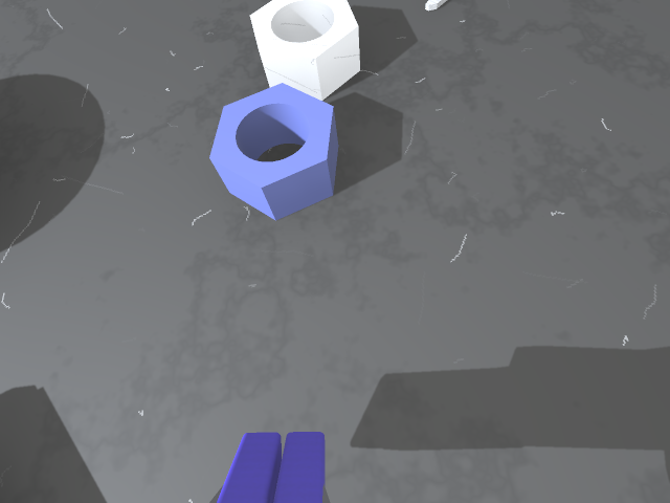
For the nut seen at column 269, row 130 and the spot at pixel column 393, row 11, whose distance to the camera is larger?
[1] the nut seen at column 269, row 130
[2] the spot at pixel column 393, row 11
[2]

For the spot at pixel column 584, row 192 and the spot at pixel column 415, row 105, whose distance to the camera is larger?
[1] the spot at pixel column 584, row 192
[2] the spot at pixel column 415, row 105
[2]

Using depth, how far is the spot at pixel column 97, row 472 from the nut seen at column 269, row 130?
[1] 12 centimetres
[2] 25 centimetres
[1]

please estimate depth for the spot at pixel column 465, row 214
[1] 14 centimetres
[2] 6 centimetres
[1]

